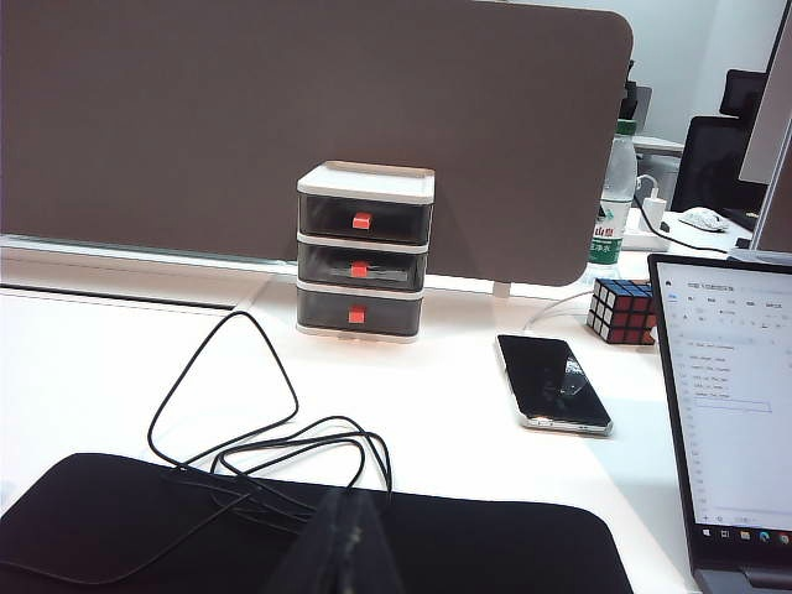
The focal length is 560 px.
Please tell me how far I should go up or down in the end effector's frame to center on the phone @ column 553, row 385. The up/down offset of the phone @ column 553, row 385 from the tool axis, in the tool frame, is 0.254m down.
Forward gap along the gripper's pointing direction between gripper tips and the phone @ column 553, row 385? Something like 0.332m.
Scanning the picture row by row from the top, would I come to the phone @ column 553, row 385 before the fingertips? Yes.
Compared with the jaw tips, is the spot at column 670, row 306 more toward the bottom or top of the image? The spot at column 670, row 306 is nearer the top of the image than the jaw tips.
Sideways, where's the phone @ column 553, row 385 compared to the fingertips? Roughly 0.138m to the right for the phone @ column 553, row 385.
